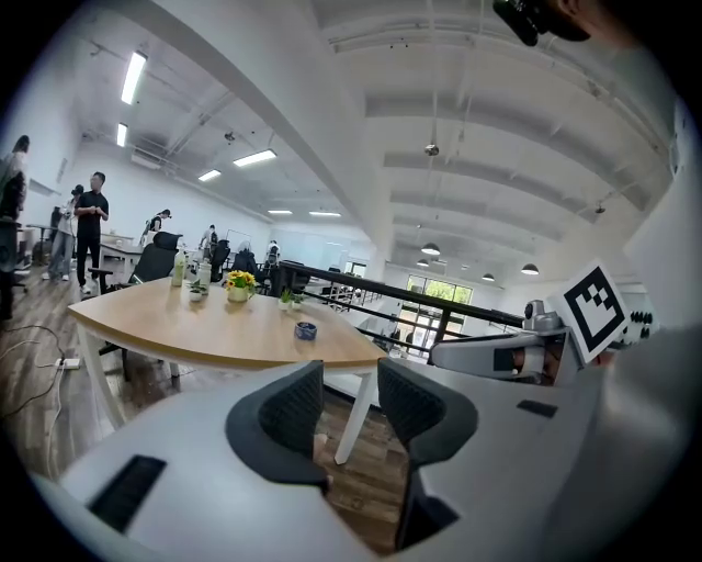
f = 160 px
Between the spot at [501, 287] and the spot at [378, 171], the object deeper in the scene is the spot at [501, 287].
In camera coordinates, the spot at [433, 172] has a depth of 306 cm.
Of the spot at [336, 191] and the spot at [282, 284], the one in front from the camera's view is the spot at [282, 284].
The spot at [441, 175] is at a depth of 304 cm.
In this image, the depth of the spot at [482, 290] is roughly 547 cm.
